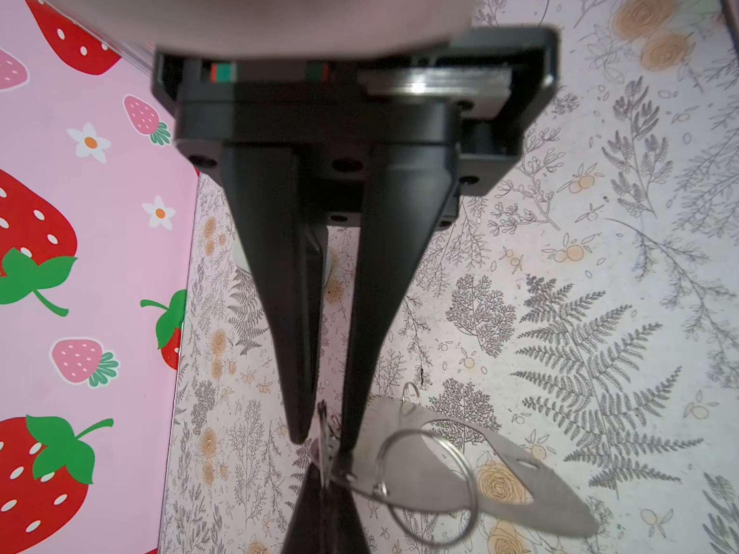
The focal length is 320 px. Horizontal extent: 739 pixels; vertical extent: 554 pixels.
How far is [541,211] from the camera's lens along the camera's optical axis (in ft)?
1.025

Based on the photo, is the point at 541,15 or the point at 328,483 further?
the point at 541,15

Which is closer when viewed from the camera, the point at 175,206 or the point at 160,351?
the point at 160,351

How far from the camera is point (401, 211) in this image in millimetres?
79

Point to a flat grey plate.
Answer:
(407, 459)

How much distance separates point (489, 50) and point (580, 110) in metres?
0.298

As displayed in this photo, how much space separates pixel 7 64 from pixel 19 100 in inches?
1.89

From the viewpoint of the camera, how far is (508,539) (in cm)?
26.5

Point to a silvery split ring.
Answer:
[472,488]

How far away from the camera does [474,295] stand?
323 millimetres

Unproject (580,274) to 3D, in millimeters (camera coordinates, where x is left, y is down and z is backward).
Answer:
(-169, 0, -288)

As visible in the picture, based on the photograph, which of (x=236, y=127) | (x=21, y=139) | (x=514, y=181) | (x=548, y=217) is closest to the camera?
(x=236, y=127)

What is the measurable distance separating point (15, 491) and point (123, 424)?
14.4cm

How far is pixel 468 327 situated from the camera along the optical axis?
31.8 cm

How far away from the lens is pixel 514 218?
12.67 inches

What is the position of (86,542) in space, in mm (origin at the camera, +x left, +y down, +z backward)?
(433, 380, -413)

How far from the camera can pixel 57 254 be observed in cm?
44.2

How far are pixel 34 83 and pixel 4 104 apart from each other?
2.32 inches

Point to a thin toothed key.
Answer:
[322, 435]

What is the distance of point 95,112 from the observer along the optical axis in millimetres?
520
